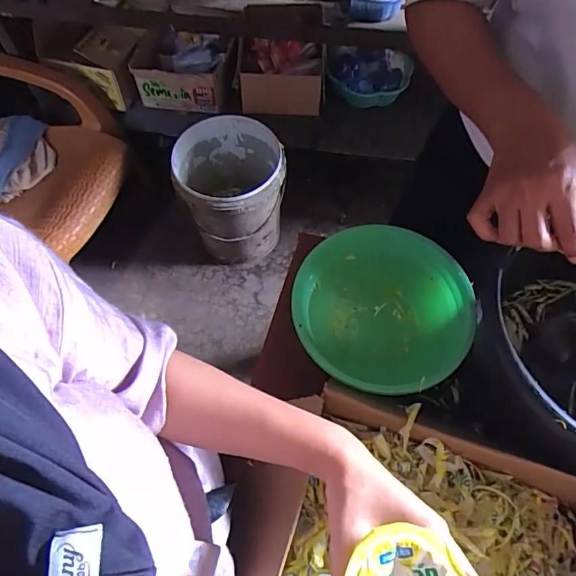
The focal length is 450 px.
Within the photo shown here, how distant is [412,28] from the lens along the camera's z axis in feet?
1.781

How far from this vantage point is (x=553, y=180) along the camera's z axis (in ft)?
1.191

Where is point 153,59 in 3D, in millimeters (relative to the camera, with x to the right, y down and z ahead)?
(-403, -688, 1345)

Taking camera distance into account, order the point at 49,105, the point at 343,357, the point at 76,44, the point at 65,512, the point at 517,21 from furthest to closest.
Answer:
1. the point at 49,105
2. the point at 76,44
3. the point at 343,357
4. the point at 517,21
5. the point at 65,512

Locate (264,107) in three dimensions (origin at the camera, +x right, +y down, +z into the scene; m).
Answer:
(-0.069, -0.533, 1.325)

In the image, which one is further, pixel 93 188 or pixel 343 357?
pixel 93 188

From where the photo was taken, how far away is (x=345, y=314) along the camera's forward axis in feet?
2.136

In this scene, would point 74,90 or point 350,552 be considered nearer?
point 350,552

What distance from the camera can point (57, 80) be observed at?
1.239 metres

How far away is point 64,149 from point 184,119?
0.360 m

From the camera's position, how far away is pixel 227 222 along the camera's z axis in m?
1.227

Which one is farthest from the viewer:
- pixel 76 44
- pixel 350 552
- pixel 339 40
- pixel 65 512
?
pixel 76 44

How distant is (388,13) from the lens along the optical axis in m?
1.794

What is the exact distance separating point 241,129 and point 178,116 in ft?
0.691

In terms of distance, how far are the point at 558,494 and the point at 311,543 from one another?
28.5cm

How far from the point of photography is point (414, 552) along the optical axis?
0.271m

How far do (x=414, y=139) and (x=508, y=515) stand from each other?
109.4 centimetres

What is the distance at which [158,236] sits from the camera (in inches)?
55.86

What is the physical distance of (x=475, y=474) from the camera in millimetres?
520

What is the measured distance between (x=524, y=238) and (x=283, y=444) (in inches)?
10.40

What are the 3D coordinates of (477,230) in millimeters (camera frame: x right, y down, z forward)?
(174, -53, 410)

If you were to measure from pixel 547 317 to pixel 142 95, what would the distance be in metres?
1.239

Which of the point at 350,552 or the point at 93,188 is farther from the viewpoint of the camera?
the point at 93,188
